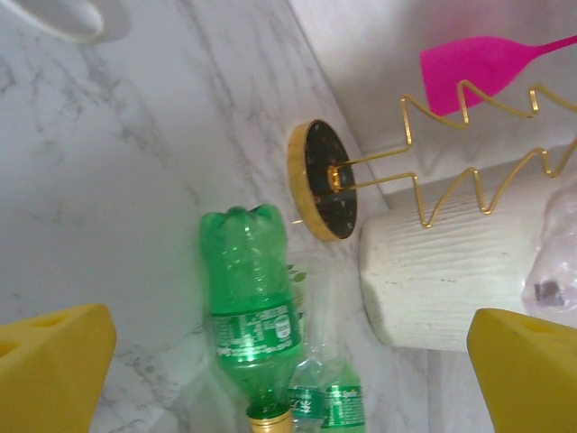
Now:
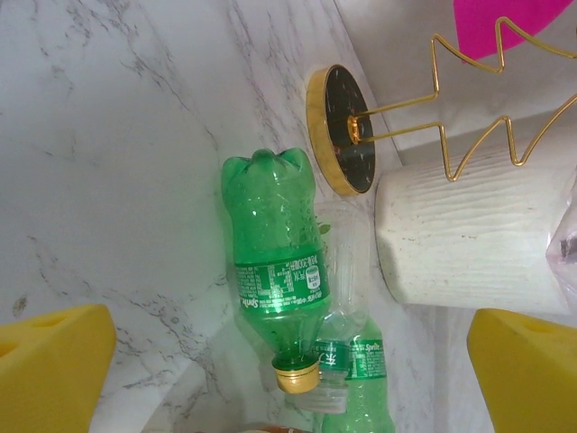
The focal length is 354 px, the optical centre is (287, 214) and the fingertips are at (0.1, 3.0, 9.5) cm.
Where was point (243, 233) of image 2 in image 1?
[218, 284]
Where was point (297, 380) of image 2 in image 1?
[270, 428]
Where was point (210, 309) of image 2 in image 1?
[185, 358]
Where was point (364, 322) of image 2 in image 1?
[340, 369]
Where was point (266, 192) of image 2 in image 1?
[239, 246]
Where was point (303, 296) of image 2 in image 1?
[273, 345]
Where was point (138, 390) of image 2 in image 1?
out of view
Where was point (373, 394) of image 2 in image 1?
out of view
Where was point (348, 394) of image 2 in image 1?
out of view
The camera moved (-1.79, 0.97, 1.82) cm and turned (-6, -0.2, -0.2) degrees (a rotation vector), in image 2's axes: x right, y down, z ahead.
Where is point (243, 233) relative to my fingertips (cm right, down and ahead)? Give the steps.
Match in image 1: (218, 284)
Lens distortion: small
Corrected for the turn = (218, 284) rotated by (6, 0.2, 0.2) degrees = (220, 246)
Disparity in x = 220 - 243 = -23 px
Pixels from centre = 220 - 287 = -67 px
Depth = (focal length * move right - pixels from centre * move ahead) / disparity = (354 * (-1.79) - (-67) * 1.82) / (-23) = (-633.66 - (-121.94)) / (-23) = -511.72 / (-23) = 22.2 cm
Right of the camera = (x - centre x) * depth / focal length = (243 - 287) * 22.2 / 354 = -2.8 cm
Down from the camera = (y - centre y) * depth / focal length = (233 - 214) * 22.2 / 354 = 1.2 cm
From the fingertips = (right, down, depth) - fingertips = (-2.8, 1.2, 22.2) - (0.1, 3.0, 9.5) = (-2.9, -1.8, 12.7) cm
Between the fingers? no
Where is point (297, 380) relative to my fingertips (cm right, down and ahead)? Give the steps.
Match in image 1: (270, 428)
Lens distortion: small
Corrected for the turn = (270, 428) rotated by (6, 0.2, 0.2) degrees = (271, 380)
Disparity in x = 271 - 297 = -26 px
Pixels from centre = 271 - 287 = -16 px
Depth = (focal length * move right - pixels from centre * move ahead) / disparity = (354 * (-1.79) - (-16) * 1.82) / (-26) = (-633.66 - (-29.12)) / (-26) = -604.54 / (-26) = 23.3 cm
Right of the camera = (x - centre x) * depth / focal length = (297 - 287) * 23.3 / 354 = 0.7 cm
Down from the camera = (y - centre y) * depth / focal length = (380 - 214) * 23.3 / 354 = 10.9 cm
From the fingertips = (right, down, depth) - fingertips = (0.7, 10.9, 23.3) - (0.1, 3.0, 9.5) = (0.6, 7.9, 13.8) cm
Between the fingers? no
